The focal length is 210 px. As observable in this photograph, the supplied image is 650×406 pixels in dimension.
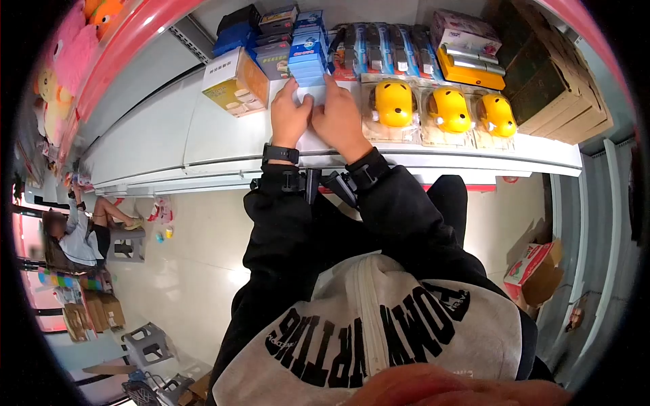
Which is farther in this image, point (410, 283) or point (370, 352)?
point (410, 283)

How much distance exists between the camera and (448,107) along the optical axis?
294 mm

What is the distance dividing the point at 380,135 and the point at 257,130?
256mm

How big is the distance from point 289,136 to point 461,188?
60.1 centimetres

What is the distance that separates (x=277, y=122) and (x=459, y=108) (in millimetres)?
326

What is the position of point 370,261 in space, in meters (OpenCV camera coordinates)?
(0.059, 0.098, 0.289)

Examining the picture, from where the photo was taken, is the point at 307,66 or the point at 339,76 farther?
the point at 339,76

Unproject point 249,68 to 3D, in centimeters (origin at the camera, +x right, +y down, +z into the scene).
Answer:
(-15.2, -24.0, 32.4)

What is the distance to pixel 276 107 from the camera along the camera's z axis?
347 millimetres

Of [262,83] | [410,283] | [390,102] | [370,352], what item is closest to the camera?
[370,352]

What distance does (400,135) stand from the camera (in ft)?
1.18

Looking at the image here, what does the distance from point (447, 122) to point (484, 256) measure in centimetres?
100.6

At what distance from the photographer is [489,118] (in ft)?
0.97

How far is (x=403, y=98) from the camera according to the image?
0.31 metres

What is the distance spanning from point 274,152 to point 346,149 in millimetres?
123

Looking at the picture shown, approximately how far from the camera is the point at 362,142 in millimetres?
333

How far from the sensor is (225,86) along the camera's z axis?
11.94 inches

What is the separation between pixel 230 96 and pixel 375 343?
1.462 ft

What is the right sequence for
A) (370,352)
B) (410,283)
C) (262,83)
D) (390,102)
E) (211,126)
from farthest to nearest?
(211,126) > (262,83) > (390,102) > (410,283) > (370,352)

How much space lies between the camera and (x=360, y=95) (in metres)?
0.38

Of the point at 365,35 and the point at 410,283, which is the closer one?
the point at 410,283

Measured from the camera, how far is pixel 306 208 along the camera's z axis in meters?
0.34

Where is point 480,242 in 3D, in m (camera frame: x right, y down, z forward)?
(0.820, 0.259, 0.891)
